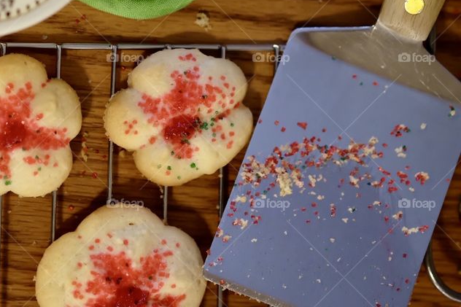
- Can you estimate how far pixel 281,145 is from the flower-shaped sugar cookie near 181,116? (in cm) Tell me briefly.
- It's about 2.9 cm.
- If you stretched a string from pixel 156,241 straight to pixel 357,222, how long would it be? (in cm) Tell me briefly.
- About 5.7 cm, straight-line.
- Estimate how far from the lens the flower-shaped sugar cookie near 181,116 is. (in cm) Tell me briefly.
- About 27.7 cm from the camera.
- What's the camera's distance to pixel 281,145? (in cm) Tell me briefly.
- It's about 27.3 cm away.
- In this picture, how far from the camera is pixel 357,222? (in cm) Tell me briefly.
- The camera is 27.4 cm from pixel 357,222.
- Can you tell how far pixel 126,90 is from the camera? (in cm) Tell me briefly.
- Maybe 27.9 cm.
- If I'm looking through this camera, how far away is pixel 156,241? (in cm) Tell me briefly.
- That's 27.9 cm.
